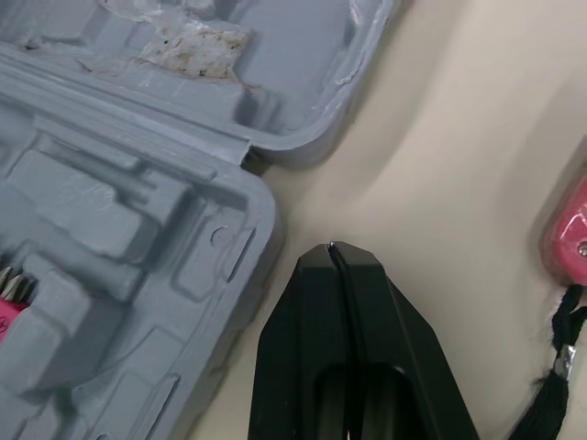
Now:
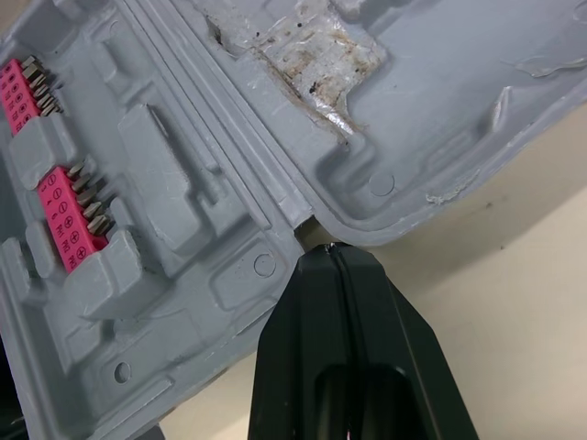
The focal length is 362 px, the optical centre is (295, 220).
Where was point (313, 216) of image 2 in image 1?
moved
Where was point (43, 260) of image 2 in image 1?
out of view
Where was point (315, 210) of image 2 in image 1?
moved
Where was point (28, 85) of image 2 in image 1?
out of view
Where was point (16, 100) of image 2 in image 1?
out of view
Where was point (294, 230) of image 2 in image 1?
moved
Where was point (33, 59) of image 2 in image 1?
out of view
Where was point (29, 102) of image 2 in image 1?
out of view
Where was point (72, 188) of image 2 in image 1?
out of view
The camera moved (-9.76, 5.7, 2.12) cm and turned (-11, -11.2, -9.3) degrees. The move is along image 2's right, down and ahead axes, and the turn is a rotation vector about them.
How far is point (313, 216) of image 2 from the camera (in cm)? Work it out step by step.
In image 1: it moved, so can't triangulate
Depth by eye: about 10.4 cm
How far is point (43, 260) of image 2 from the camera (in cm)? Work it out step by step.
In image 1: out of view, so can't triangulate
Depth by eye: about 14.6 cm
